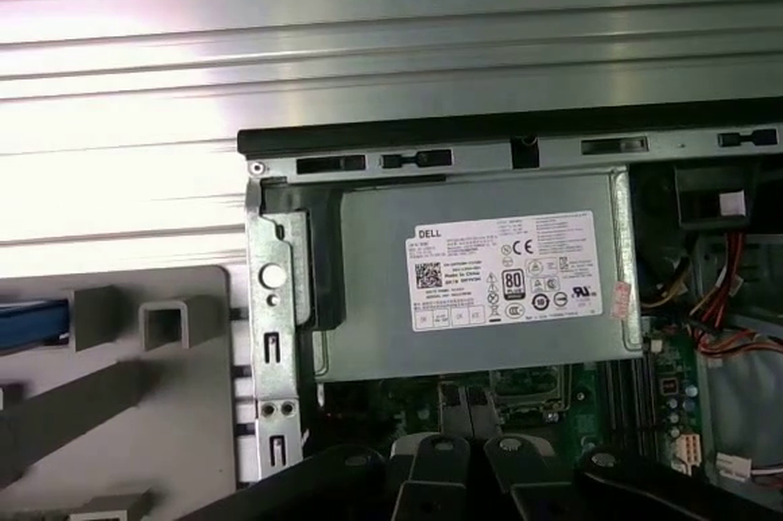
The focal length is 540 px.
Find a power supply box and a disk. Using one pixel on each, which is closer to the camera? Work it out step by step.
Power supply box: pixel (479, 286), depth ≈ 21.5 cm
Disk: pixel (27, 323), depth ≈ 29.2 cm
Comparison: 21.5 < 29.2
Closer: power supply box
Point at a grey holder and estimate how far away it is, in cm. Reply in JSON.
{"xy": [189, 439], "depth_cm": 35.5}
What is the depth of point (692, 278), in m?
0.354
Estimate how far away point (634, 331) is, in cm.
21.5
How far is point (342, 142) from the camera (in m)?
0.206
